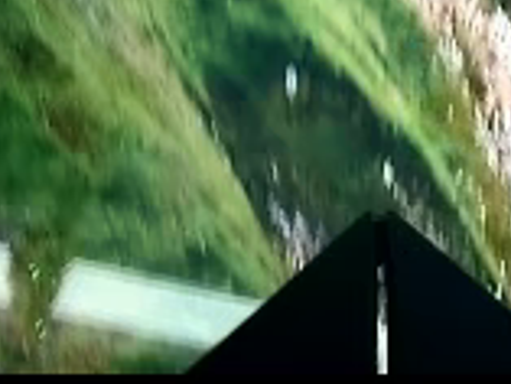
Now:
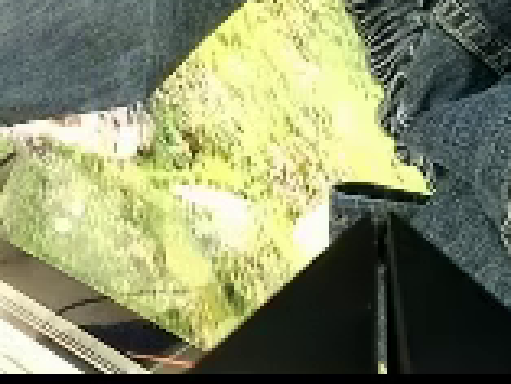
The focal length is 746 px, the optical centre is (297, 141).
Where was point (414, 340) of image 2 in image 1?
on the gripper
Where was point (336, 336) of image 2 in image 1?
on the gripper
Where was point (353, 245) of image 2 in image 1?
on the gripper
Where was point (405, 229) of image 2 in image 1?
on the gripper
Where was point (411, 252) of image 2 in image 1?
on the gripper
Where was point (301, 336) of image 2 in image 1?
on the gripper
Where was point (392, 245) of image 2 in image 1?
on the gripper
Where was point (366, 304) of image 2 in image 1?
on the gripper
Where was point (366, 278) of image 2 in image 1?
on the gripper
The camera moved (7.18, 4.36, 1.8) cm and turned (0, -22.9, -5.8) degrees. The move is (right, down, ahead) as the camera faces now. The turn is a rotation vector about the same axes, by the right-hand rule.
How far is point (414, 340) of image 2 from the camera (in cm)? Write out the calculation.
Same point in image 1: it moves with the camera, so can't triangulate
Depth ≈ 11.8 cm
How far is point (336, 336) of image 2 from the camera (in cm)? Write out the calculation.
Same point in image 1: it moves with the camera, so can't triangulate
Depth ≈ 10.8 cm
